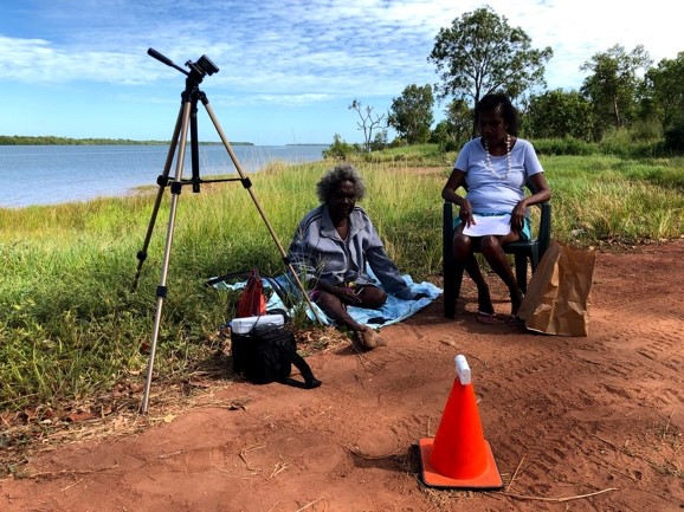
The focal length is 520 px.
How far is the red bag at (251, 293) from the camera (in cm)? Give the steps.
Edges: (252, 270), (255, 316)
Actual span: about 28.7 cm
Apparent span = sqrt((255 - 252)^2 + (316 - 270)^2) = 46 px
Depth = focal length * actual span / apparent span = 520 * 28.7 / 46 = 324.4 cm
